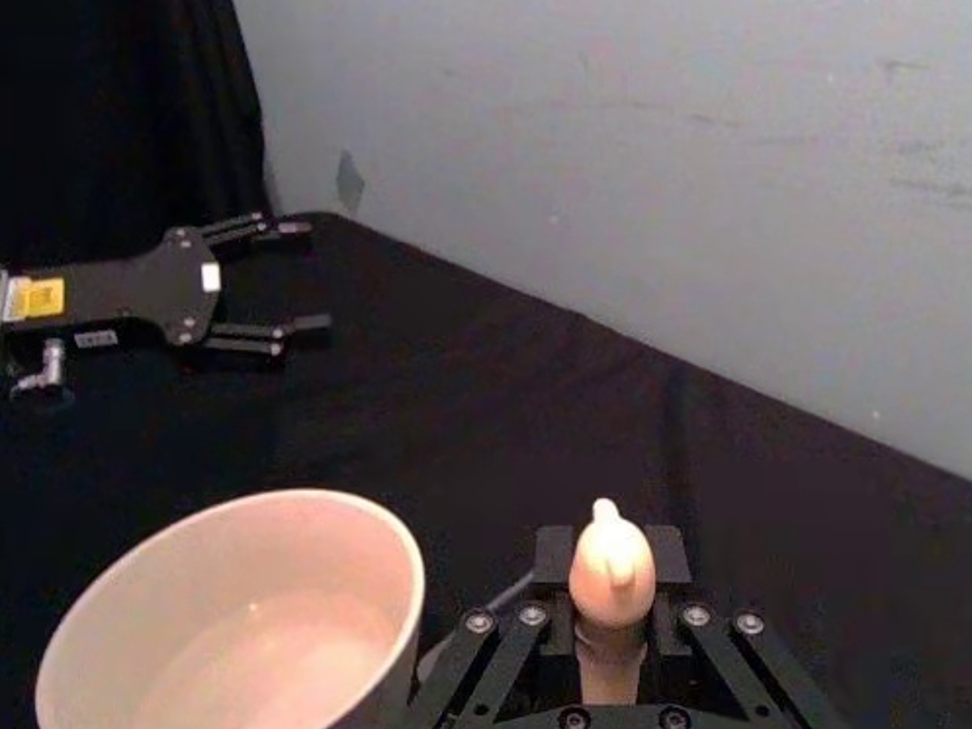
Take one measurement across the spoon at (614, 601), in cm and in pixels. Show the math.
Actual size ≈ 1.4 cm
Edges: (574, 601), (652, 601)
Size in pixels = 652 - 574 = 78 px
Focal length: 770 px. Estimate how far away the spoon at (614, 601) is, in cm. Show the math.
Distance = focal length × actual size / size in pixels = 770 × 1.4 / 78 = 13.8 cm
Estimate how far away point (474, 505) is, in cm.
42.9
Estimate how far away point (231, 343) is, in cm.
37.6
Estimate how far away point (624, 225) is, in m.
0.568
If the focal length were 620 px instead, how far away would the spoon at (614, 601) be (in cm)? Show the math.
Distance = focal length × actual size / size in pixels = 620 × 1.4 / 78 = 11.1 cm
